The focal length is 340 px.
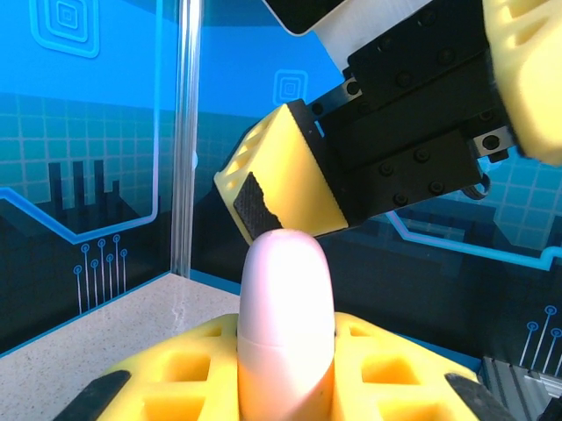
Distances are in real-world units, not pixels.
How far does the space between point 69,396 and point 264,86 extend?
0.648m

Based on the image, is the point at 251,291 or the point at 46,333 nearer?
the point at 251,291

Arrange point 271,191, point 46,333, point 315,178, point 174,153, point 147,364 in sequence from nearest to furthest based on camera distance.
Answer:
point 147,364 < point 271,191 < point 315,178 < point 46,333 < point 174,153

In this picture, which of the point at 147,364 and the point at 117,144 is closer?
the point at 147,364

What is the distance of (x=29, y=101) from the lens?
1.721 feet

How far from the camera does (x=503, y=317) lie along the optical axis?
2.084 ft

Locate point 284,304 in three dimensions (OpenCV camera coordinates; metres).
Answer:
(0.001, 0.018, 0.064)

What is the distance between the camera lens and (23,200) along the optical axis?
21.38 inches

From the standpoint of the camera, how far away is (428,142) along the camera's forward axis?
135mm

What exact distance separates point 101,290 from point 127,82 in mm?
435

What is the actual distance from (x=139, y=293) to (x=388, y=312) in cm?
54.8

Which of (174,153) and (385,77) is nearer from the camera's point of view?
(385,77)

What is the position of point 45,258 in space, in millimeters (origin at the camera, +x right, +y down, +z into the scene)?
(-415, 85, 595)

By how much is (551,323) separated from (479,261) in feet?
0.515

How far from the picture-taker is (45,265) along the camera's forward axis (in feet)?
1.962

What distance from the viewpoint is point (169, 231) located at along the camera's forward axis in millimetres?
875

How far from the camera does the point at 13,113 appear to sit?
508 millimetres

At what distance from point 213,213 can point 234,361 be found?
2.673ft

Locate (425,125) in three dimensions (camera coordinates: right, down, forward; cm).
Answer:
(5.8, -3.4, 13.5)

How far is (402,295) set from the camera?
27.82 inches

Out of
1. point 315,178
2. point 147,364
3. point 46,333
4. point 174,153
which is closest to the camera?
point 147,364

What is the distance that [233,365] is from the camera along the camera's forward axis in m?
0.065

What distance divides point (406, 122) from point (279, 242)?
0.309ft
